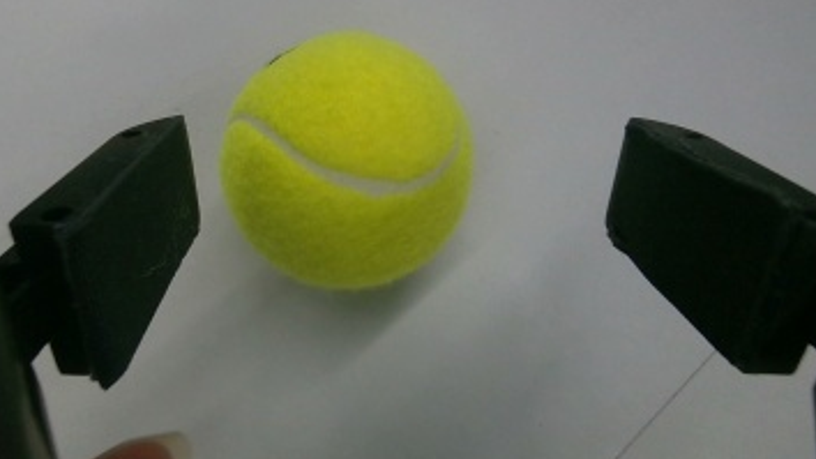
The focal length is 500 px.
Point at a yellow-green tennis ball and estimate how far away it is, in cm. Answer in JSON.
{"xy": [349, 148], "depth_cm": 10.5}
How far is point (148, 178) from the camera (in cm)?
8.2
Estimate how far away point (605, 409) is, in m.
0.15
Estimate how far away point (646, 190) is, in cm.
8.9
